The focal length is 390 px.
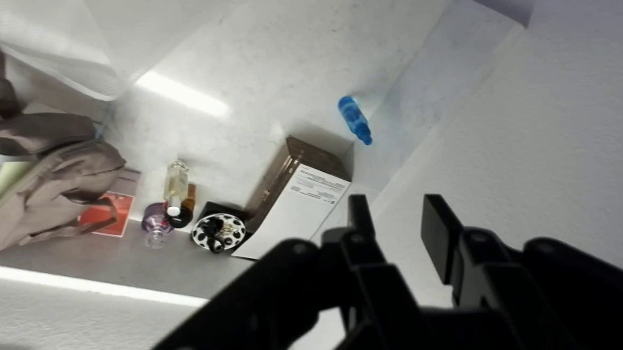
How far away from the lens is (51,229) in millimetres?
583

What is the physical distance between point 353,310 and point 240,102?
574 millimetres

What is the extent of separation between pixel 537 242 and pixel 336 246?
0.209 ft

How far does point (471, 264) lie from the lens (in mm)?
113

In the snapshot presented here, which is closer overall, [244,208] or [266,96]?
[266,96]

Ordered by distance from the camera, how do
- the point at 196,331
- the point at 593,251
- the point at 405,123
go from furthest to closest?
1. the point at 405,123
2. the point at 593,251
3. the point at 196,331

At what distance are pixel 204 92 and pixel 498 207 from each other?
0.457 meters

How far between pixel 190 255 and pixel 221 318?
712mm

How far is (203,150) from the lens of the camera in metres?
0.684

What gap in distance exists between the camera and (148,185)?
0.700 metres

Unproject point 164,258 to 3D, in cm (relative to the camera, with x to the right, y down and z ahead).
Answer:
(-26.5, 15.2, 71.4)

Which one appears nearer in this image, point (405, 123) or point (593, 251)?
point (593, 251)

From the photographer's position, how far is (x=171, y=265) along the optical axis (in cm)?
71.3

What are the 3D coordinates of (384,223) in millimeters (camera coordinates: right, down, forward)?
(117, 78, 621)

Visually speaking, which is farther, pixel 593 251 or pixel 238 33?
pixel 238 33

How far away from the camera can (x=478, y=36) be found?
554mm

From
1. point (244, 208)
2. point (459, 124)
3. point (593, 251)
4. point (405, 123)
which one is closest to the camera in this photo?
point (593, 251)

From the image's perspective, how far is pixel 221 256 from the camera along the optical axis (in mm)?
800

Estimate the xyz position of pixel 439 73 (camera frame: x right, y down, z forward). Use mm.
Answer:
(199, -157, 600)

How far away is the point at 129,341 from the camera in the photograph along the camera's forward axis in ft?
1.934

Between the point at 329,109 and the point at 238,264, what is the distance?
14.68 inches

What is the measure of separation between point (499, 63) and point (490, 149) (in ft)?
0.404

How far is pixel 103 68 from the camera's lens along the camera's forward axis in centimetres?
56.7
